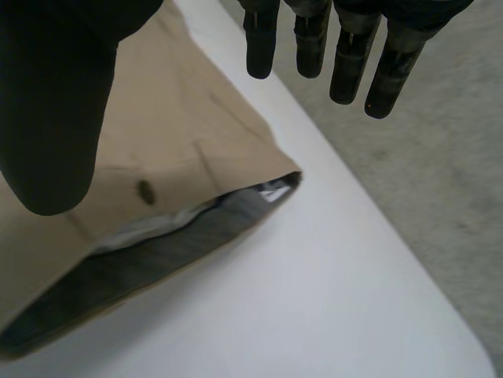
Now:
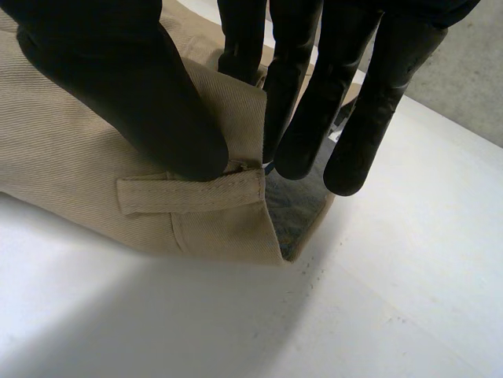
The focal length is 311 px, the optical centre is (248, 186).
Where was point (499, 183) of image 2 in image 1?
[384, 283]
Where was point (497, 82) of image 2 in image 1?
[423, 196]
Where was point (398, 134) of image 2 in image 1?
[323, 216]
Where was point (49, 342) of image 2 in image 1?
out of view
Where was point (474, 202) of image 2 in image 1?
[350, 298]
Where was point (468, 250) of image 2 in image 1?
[318, 340]
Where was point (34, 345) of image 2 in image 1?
out of view
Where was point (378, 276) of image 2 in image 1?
[231, 346]
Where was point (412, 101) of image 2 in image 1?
[356, 184]
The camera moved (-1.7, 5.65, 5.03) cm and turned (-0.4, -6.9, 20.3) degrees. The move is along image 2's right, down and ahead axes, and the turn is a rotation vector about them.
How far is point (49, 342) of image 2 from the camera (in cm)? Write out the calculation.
In image 1: out of view, so can't triangulate
Estimated depth ≈ 9.8 cm
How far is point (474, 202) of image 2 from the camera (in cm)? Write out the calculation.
In image 1: (350, 298)
Lens distortion: small
Without the rotation = (350, 298) rotated by (0.4, 6.9, -20.3) degrees = (427, 250)
Parallax in y = 250 - 202 = 48 px
Pixels from centre = 250 - 186 = 64 px
Depth = (focal length · move down - pixels from centre · move ahead) / parallax = (311 · 5.65 - 64 · 5.03) / 48 = (1757.15 - 321.92) / 48 = 1435.23 / 48 = 29.9 cm
